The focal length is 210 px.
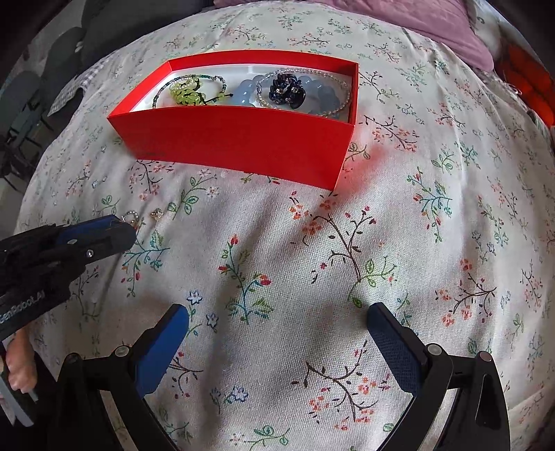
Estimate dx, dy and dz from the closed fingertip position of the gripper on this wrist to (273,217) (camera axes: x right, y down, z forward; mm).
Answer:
(-4, -53, 1)

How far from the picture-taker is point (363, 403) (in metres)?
0.088

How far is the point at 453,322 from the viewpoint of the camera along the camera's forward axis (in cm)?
9.8

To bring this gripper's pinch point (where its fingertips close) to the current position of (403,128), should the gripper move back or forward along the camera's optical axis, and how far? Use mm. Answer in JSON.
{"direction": "forward", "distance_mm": 21}

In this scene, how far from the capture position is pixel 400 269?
115 mm

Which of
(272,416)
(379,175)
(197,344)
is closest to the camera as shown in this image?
(272,416)

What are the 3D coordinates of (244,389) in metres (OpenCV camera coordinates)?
(-0.018, 0.078, 0.095)

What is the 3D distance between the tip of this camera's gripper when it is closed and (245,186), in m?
0.079

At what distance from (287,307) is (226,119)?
0.107m

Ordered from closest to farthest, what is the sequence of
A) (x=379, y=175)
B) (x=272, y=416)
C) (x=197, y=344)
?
(x=272, y=416) → (x=197, y=344) → (x=379, y=175)

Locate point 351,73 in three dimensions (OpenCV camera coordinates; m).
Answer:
(0.056, -0.131, 0.118)

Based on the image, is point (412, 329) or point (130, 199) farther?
point (130, 199)

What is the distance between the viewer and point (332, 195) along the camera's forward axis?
0.133m

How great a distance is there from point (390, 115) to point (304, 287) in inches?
7.06

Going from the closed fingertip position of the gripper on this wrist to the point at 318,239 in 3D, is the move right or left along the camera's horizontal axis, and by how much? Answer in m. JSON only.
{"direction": "right", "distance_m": 0.022}

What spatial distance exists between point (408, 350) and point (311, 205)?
3.91 inches

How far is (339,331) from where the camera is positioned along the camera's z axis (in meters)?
0.105

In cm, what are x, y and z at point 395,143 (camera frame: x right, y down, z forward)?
(9.6, -8.3, 14.4)

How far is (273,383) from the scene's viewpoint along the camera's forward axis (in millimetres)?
95

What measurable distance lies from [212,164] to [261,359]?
132 mm

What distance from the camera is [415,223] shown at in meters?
0.120

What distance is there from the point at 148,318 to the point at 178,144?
0.393 feet

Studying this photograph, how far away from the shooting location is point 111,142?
0.528ft

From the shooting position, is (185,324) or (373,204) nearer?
(185,324)

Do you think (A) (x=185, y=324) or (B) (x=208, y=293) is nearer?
(A) (x=185, y=324)

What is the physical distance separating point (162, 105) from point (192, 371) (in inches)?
7.43

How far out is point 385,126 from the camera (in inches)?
6.01
